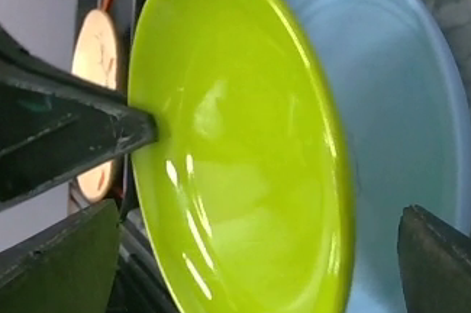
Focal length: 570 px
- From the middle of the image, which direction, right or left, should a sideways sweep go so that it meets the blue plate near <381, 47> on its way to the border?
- Right
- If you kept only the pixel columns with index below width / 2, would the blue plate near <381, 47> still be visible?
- No
